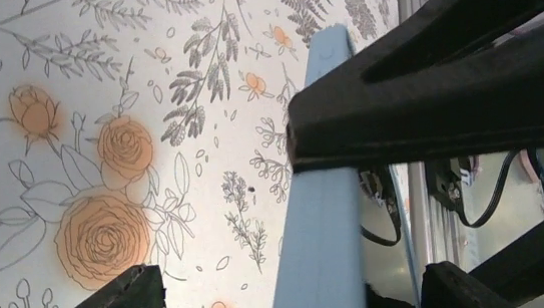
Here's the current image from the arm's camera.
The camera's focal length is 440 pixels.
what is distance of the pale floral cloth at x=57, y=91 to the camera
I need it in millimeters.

Approximately 175 mm.

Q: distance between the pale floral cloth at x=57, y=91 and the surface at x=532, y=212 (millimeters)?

Approximately 803 mm.

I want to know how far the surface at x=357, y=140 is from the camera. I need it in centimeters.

Approximately 7.3 cm.

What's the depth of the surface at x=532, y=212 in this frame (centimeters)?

Approximately 75.2 cm.

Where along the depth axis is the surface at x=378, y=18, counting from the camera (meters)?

Approximately 0.468 m.

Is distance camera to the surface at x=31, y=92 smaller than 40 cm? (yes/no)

Yes.

